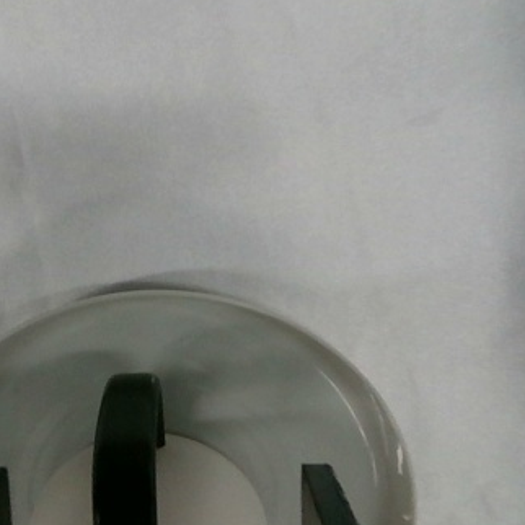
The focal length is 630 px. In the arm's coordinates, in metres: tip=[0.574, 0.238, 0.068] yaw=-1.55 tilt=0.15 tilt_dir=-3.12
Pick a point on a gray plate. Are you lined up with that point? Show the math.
Gray plate: at (209, 356)
Spot straight below the gripper: (154, 488)
Offset right in the image: about 0.016 m
Offset up in the image: about 0.010 m
Image right, in the arm's axes = (cos(yaw), sin(yaw)) = (cos(-1.55), sin(-1.55)) = (0.021, -1.000)
Image up, in the arm's axes = (-sin(yaw), cos(yaw)) = (1.000, 0.021)
Move = offset right * image right + offset up * image up = 0.016 * (0.021, -1.000) + 0.010 * (1.000, 0.021) = (0.010, -0.016) m
Target = tip + move = (0.574, 0.238) + (0.010, -0.016) = (0.584, 0.222) m
Distance to move = sqrt(0.010^2 + (-0.016)^2) = 0.019 m
Lined up (within 0.02 m)? 0.019 < 0.02, so yes
